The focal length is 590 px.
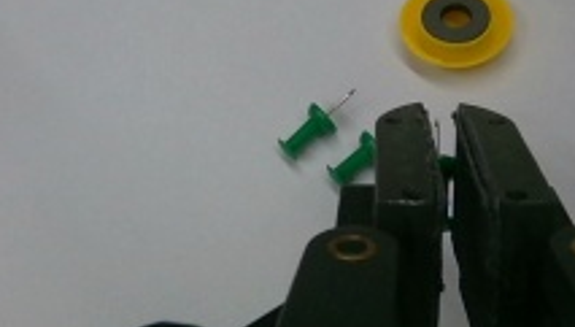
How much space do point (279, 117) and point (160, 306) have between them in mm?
51

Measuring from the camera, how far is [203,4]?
173 millimetres

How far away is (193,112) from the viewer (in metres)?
0.156

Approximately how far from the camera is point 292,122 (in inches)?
5.81

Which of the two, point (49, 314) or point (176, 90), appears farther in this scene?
point (176, 90)

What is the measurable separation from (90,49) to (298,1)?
2.36 inches

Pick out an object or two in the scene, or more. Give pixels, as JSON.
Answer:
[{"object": "green push pin", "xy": [446, 163]}]

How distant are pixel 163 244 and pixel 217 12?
6.8 cm

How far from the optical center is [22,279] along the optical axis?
0.146 metres

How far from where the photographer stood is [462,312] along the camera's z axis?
0.099 metres

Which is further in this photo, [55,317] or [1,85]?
[1,85]

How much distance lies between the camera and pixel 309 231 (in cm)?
13.4

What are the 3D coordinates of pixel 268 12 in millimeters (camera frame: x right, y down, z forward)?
(-5, -43, 166)

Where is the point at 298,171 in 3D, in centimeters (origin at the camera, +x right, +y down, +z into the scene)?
(0.3, 0.2, 14.1)

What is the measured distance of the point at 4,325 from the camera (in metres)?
0.142

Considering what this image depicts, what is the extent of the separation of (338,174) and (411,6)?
0.162 ft

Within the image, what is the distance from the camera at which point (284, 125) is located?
0.148 meters
